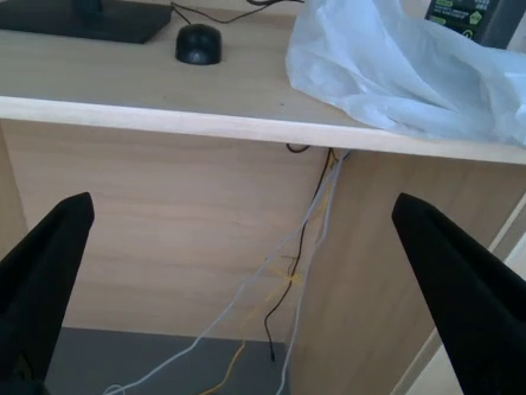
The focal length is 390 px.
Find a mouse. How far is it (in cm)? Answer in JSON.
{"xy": [198, 44], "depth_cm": 40.3}
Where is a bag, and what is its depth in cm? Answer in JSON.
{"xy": [408, 82], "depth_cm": 28.7}
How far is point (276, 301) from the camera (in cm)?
108.7
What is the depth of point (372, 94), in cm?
30.1
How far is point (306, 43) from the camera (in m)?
0.343
